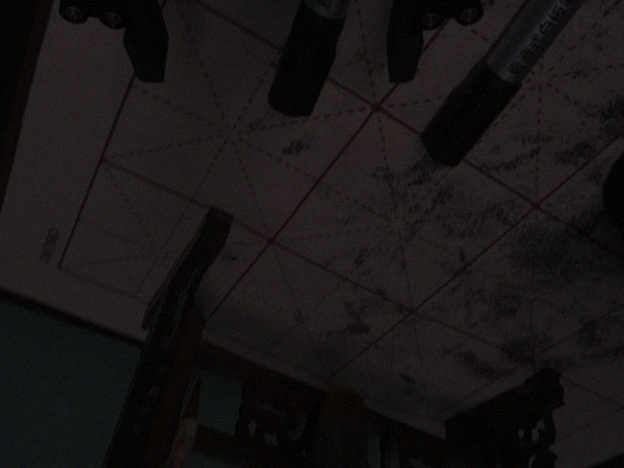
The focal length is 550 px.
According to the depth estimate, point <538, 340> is 36.2 cm from the camera.
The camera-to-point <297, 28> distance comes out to 21.5 cm.
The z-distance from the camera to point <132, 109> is 26.0 cm.
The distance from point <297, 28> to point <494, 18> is 7.9 cm.
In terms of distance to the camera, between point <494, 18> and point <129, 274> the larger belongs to point <129, 274>.
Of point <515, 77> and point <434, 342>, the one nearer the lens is point <515, 77>.
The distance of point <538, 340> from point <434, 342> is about 6.7 cm.
